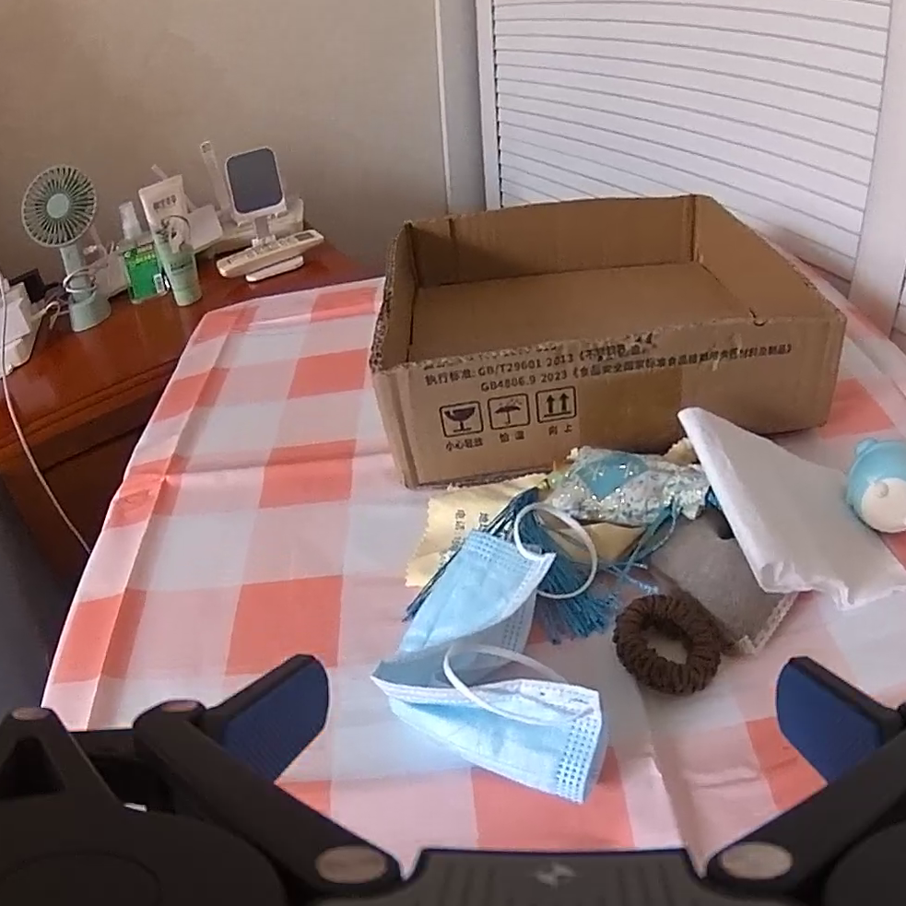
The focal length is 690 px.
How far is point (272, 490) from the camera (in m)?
0.373
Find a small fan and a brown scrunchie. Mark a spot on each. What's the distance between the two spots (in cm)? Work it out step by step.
Small fan: pixel (56, 215), depth ≈ 61.6 cm
Brown scrunchie: pixel (681, 618), depth ≈ 28.2 cm
Difference across the image ≈ 75.8 cm
Depth difference = 61.6 − 28.2 = 33.4 cm
Straight-line distance = √(difference across the image² + depth difference²) = √(75.8² + 33.4²) = 82.8 cm
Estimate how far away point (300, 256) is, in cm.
77.6
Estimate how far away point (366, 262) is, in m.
1.110
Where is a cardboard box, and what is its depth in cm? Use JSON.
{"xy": [517, 360], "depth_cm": 32.4}
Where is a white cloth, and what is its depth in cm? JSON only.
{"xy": [799, 535], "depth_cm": 28.8}
